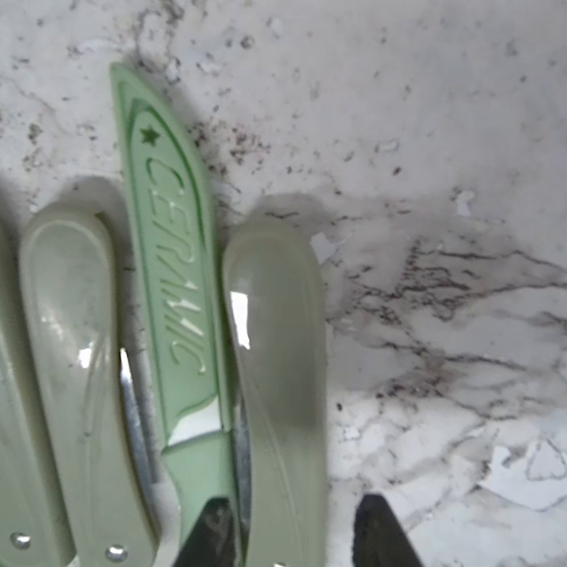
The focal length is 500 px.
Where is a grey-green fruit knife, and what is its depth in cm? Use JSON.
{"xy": [167, 179], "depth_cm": 11.1}
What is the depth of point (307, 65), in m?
0.109
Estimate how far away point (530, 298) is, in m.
0.121
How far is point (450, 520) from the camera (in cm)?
13.7
